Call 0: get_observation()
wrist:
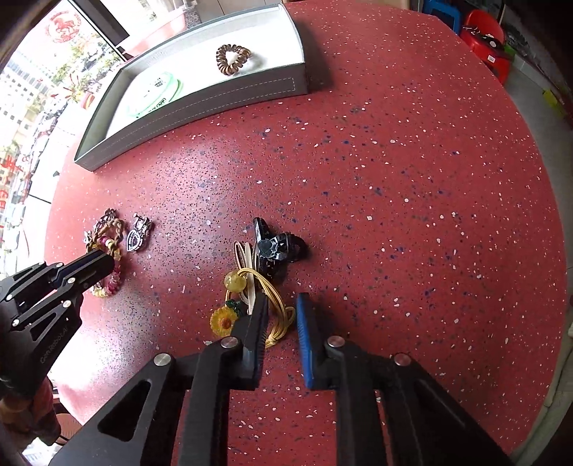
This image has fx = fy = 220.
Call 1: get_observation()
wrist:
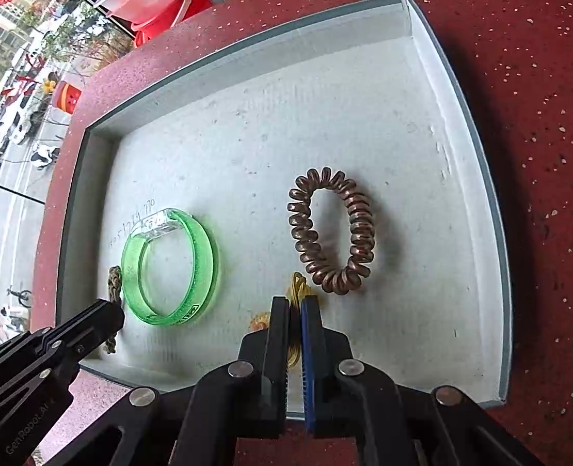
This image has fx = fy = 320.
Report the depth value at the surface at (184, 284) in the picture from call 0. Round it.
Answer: 15 cm from the camera.
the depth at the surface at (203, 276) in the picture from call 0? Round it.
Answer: I'd estimate 15 cm.
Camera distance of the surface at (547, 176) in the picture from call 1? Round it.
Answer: Depth: 12 cm.
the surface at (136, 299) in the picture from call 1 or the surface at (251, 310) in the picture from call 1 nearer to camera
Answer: The surface at (251, 310) in the picture from call 1 is nearer the lens.
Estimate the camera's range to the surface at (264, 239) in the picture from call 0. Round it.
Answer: It's roughly 13 cm from the lens.
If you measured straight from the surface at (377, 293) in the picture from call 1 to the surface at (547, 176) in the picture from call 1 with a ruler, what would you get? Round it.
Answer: My estimate is 11 cm.
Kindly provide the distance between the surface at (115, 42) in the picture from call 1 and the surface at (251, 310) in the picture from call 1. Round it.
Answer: 307 cm or so.
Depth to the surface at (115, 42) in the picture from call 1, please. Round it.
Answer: Estimated at 218 cm.
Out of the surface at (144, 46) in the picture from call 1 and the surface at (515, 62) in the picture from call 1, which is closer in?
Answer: It's the surface at (515, 62) in the picture from call 1.
